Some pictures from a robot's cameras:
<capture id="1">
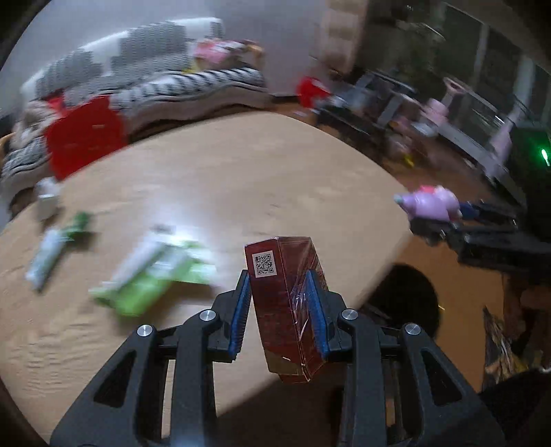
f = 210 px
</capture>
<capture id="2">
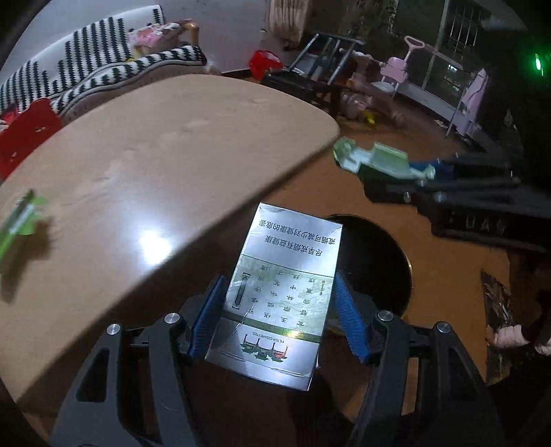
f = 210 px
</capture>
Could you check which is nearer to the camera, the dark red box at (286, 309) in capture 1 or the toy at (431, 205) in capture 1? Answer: The dark red box.
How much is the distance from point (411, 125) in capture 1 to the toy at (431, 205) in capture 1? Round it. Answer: The distance is about 164 cm.
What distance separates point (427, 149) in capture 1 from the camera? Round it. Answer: I'd estimate 146 cm.
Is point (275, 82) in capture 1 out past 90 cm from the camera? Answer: yes
